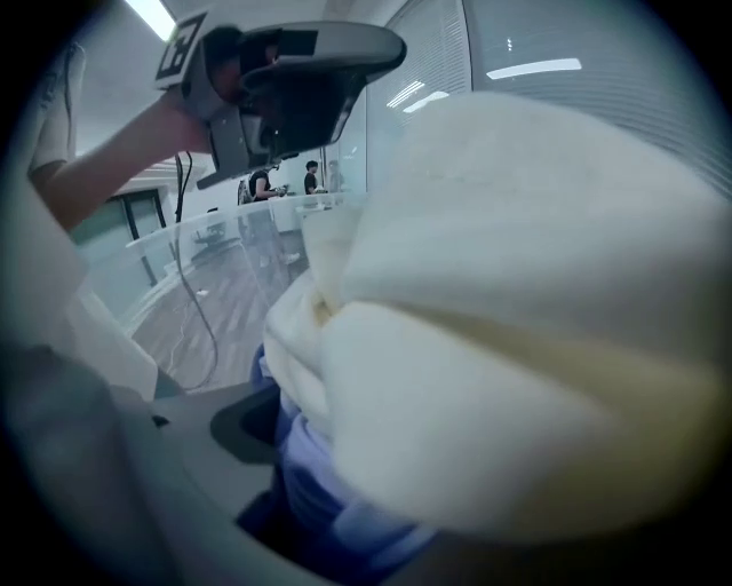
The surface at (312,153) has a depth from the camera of 3.10 meters.
